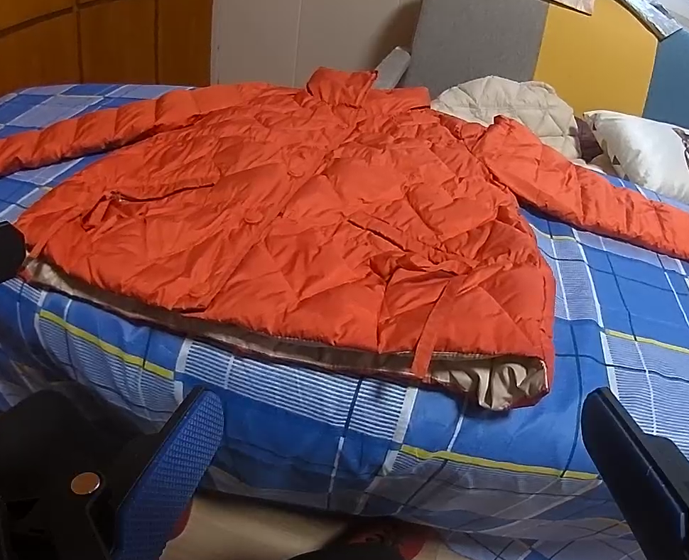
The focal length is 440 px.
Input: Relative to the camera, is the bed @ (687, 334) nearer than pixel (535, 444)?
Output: nope
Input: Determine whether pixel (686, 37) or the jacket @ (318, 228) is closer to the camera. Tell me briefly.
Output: Looking at pixel (686, 37) and the jacket @ (318, 228), the camera sits closer to the jacket @ (318, 228).
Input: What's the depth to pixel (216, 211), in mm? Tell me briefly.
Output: In this image, the depth of pixel (216, 211) is roughly 390 mm.
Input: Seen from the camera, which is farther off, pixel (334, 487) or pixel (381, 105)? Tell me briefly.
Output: Between pixel (334, 487) and pixel (381, 105), the more distant from the lens is pixel (381, 105).
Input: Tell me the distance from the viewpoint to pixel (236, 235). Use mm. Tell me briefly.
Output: Seen from the camera, pixel (236, 235) lies at a depth of 360 mm.
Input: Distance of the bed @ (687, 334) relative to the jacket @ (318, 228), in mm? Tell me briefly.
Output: The segment joining the jacket @ (318, 228) and the bed @ (687, 334) has a length of 413 mm.
